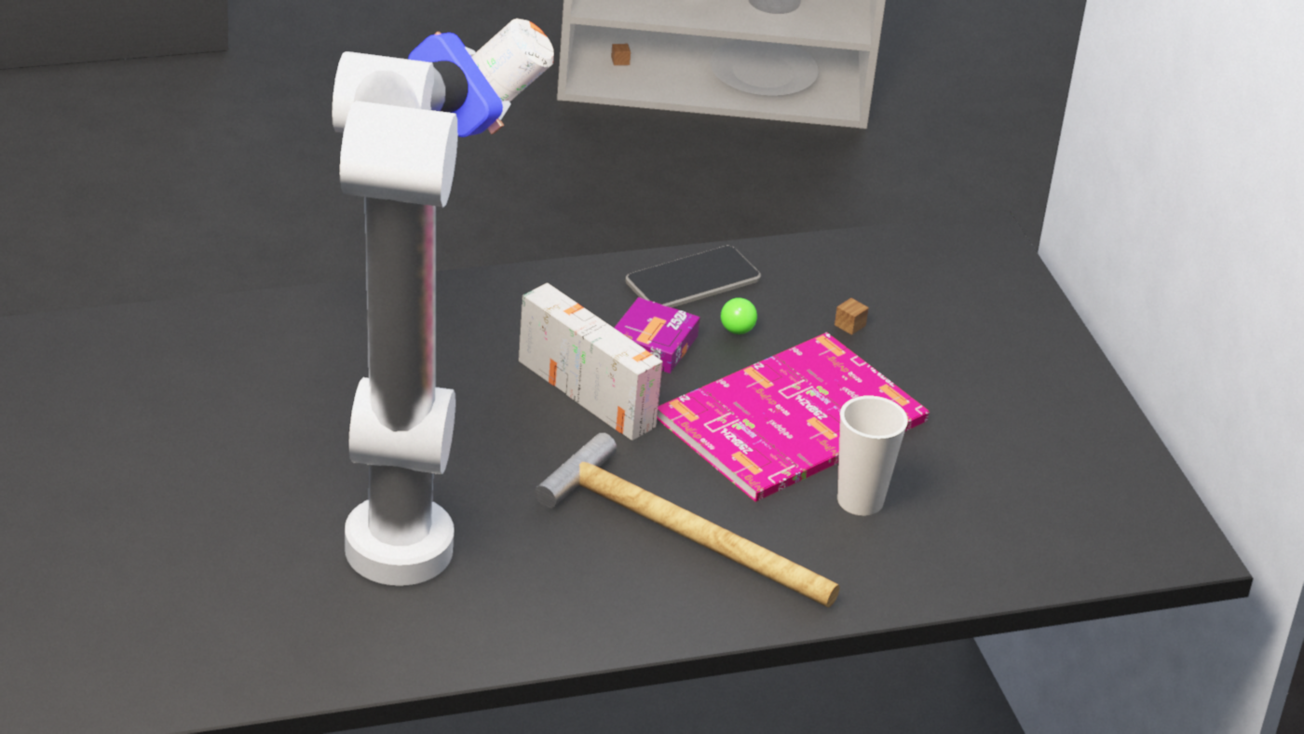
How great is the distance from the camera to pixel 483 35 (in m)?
4.977

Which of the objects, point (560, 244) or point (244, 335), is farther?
point (560, 244)

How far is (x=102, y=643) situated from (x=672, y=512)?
1.913ft

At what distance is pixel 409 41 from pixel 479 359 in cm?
192.6

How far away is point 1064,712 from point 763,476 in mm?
792

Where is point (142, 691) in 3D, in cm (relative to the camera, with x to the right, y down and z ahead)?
(-47.6, 30.3, 267.1)

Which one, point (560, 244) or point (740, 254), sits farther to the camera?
point (560, 244)

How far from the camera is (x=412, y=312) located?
259.9 centimetres

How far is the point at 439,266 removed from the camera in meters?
4.424

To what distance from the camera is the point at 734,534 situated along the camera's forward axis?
2.879m

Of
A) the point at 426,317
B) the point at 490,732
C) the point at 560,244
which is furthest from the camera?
the point at 560,244

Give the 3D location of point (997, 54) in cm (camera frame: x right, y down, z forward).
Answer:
(61.1, -55.3, 506.2)

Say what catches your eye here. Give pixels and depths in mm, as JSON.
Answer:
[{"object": "phone", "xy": [694, 277], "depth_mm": 3252}, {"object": "book", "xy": [781, 414], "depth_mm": 3055}]

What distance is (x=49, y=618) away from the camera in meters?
2.739

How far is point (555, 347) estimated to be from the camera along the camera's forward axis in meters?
3.056

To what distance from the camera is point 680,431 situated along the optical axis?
119.32 inches

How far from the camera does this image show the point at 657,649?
9.090ft

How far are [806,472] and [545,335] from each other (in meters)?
0.319
